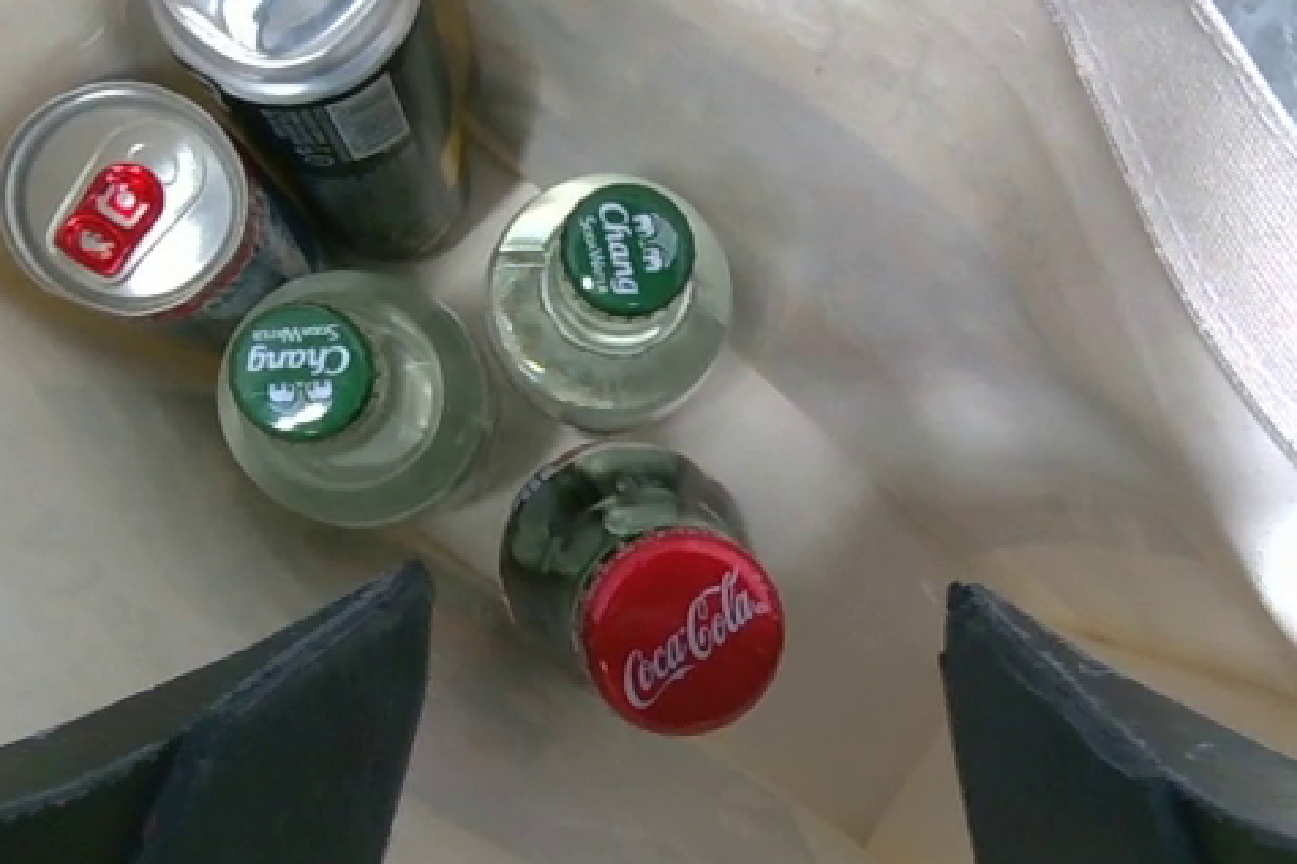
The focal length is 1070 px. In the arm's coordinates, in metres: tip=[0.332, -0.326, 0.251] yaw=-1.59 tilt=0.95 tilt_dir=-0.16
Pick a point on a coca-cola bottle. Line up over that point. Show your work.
Coca-cola bottle: at (630, 573)
Spot straight below the gripper: (684, 599)
Error right in the picture ≈ -0.008 m
Error up in the picture ≈ 0.004 m
Picture right, in the arm's axes = (cos(yaw), sin(yaw)) = (cos(-1.59), sin(-1.59)) = (-0.019, -1.000)
Picture up, in the arm's axes = (-sin(yaw), cos(yaw)) = (1.000, -0.019)
Move = error right * picture right + error up * picture up = -0.008 * (-0.019, -1.000) + 0.004 * (1.000, -0.019) = (0.004, 0.008) m
Goal = tip + move = (0.332, -0.326) + (0.004, 0.008) = (0.336, -0.318) m
Distance to move = sqrt(0.004^2 + 0.008^2) = 0.009 m
Lined up before the move (within 0.02 m)? 0.009 < 0.02, so yes
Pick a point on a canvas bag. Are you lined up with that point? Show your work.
Canvas bag: at (1085, 355)
Spot straight below the gripper: (684, 599)
Error right in the picture ≈ 0.099 m
Error up in the picture ≈ 0.049 m
Picture right, in the arm's axes = (cos(yaw), sin(yaw)) = (cos(-1.59), sin(-1.59)) = (-0.019, -1.000)
Picture up, in the arm's axes = (-sin(yaw), cos(yaw)) = (1.000, -0.019)
Move = error right * picture right + error up * picture up = 0.099 * (-0.019, -1.000) + 0.049 * (1.000, -0.019) = (0.047, -0.100) m
Goal = tip + move = (0.332, -0.326) + (0.047, -0.100) = (0.379, -0.426) m
Distance to move = sqrt(0.047^2 + (-0.100)^2) = 0.110 m
Lined up (within 0.02 m)? 0.110 >= 0.02, so no
